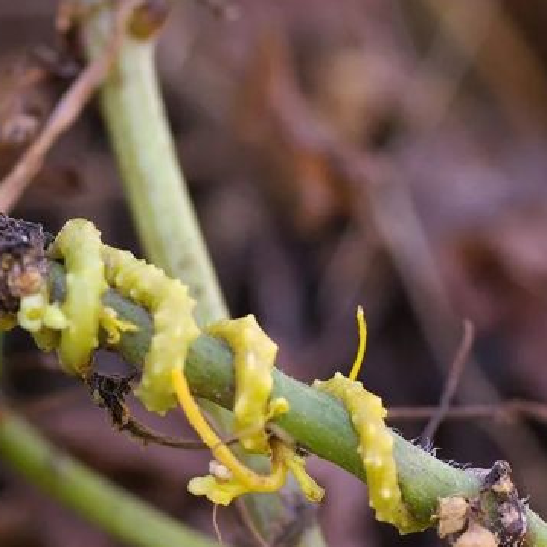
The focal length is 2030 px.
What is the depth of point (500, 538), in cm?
11.0
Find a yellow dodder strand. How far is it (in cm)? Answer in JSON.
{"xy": [165, 322], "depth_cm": 10.5}
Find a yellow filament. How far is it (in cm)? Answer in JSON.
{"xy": [233, 463], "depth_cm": 11.0}
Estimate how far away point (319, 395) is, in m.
0.109
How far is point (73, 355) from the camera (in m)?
0.107
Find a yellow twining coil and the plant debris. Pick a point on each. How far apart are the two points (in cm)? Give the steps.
Yellow twining coil: pixel (168, 357), depth: about 10.4 cm
Plant debris: pixel (485, 524), depth: about 11.0 cm
Gap in the image plane: about 2.0 cm
Depth gap = 11.0 - 10.4 = 0.6 cm
Distance = sqrt(gap in the image plane^2 + depth gap^2) = sqrt(2.0^2 + 0.6^2) = 2.1 cm
